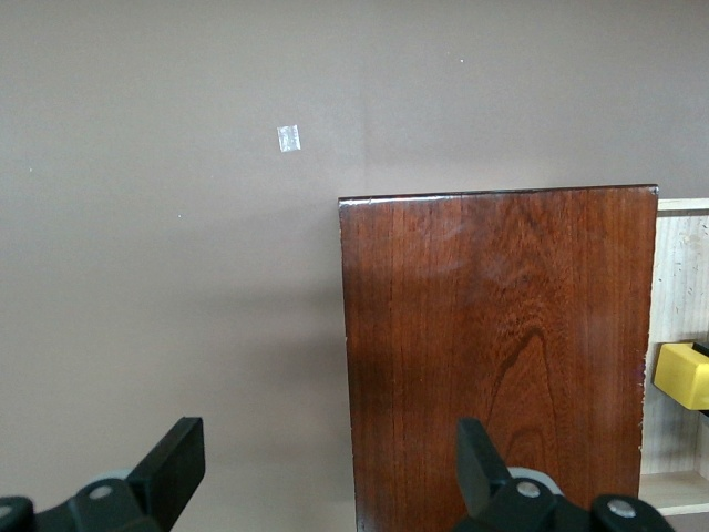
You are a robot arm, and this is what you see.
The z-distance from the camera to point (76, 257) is 54 centimetres.
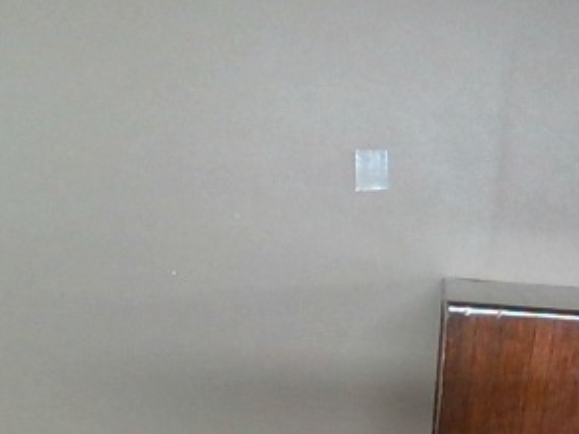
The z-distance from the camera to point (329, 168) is 58 centimetres.
